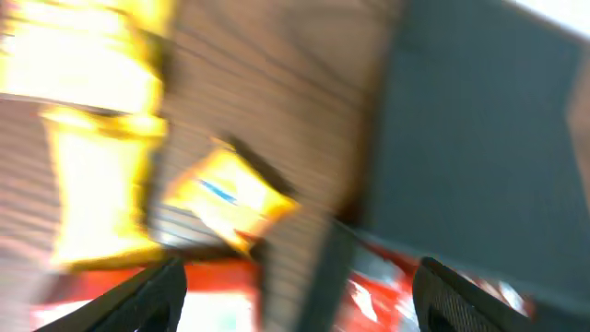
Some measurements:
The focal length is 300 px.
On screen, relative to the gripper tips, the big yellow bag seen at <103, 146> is higher.
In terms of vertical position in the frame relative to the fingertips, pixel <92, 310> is further down.
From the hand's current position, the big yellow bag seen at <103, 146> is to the left.
